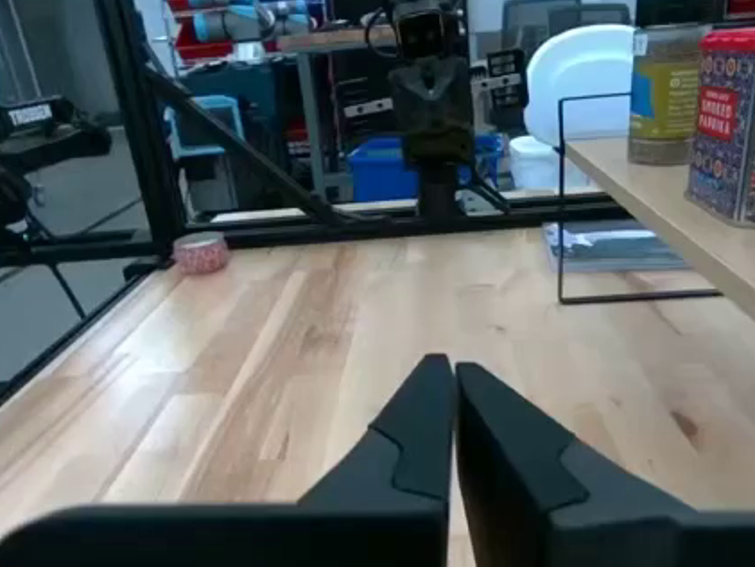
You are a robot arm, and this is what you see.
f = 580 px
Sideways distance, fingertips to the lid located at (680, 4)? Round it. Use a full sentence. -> The side offset from the fingertips to the lid located at (680, 4) works out to 16 centimetres right.
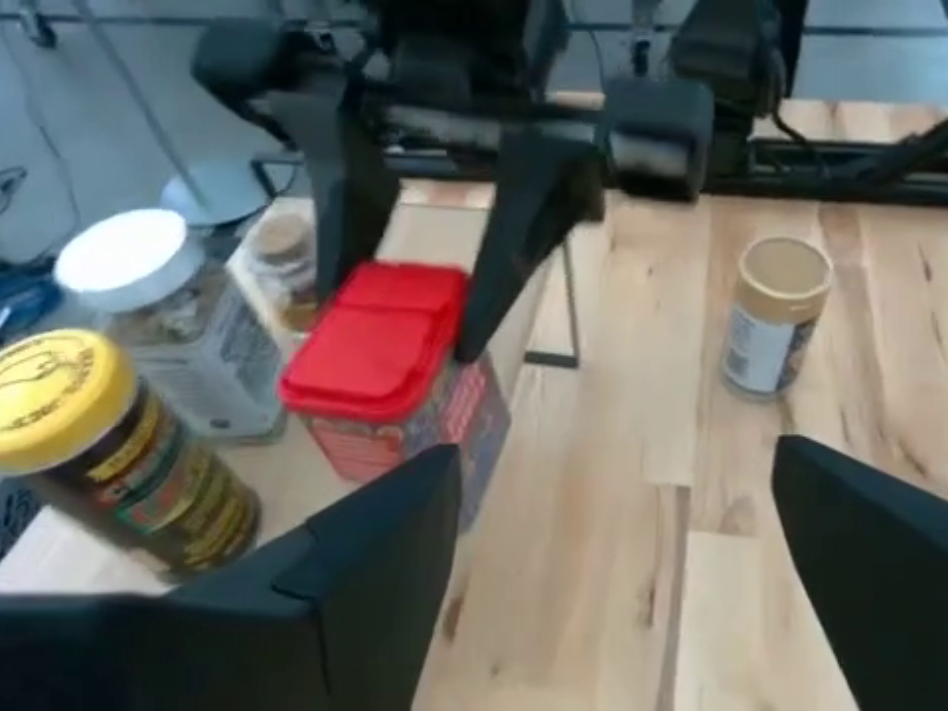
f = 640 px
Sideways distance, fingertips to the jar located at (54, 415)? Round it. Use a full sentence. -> The side offset from the fingertips to the jar located at (54, 415) works out to 16 centimetres left.
